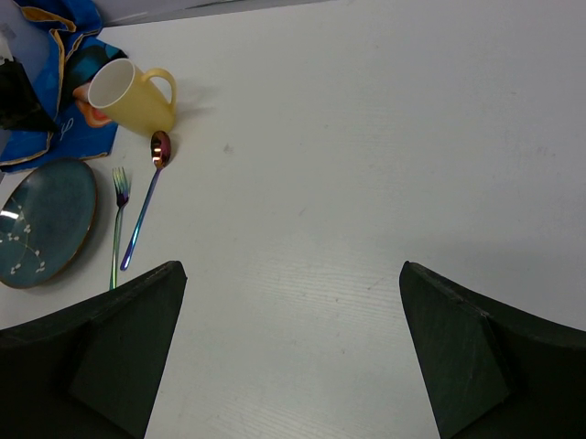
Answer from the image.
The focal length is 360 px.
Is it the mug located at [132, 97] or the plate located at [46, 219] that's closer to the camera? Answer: the mug
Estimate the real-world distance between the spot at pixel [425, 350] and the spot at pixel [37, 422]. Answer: 0.107m
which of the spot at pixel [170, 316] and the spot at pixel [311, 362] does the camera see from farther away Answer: the spot at pixel [311, 362]
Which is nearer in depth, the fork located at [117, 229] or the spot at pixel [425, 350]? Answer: the spot at pixel [425, 350]
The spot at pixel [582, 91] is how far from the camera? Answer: 0.362m
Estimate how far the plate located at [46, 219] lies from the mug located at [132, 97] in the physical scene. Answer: 0.266m
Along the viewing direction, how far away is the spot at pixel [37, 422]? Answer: 0.068m
